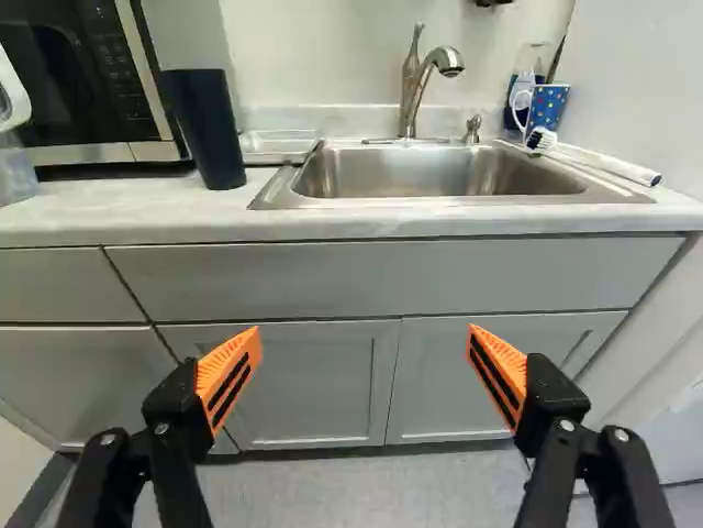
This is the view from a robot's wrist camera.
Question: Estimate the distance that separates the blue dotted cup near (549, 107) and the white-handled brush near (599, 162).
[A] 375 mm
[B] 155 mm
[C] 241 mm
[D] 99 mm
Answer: [C]

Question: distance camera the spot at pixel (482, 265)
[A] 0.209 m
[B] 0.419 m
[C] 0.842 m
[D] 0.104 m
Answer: [B]

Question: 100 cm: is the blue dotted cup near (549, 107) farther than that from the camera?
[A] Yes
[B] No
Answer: [B]

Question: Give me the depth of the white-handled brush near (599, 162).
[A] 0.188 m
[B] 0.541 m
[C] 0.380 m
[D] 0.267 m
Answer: [B]

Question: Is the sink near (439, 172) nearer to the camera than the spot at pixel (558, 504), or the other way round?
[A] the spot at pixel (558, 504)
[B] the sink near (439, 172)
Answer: [A]

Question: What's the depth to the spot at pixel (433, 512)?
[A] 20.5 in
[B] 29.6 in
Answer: [B]

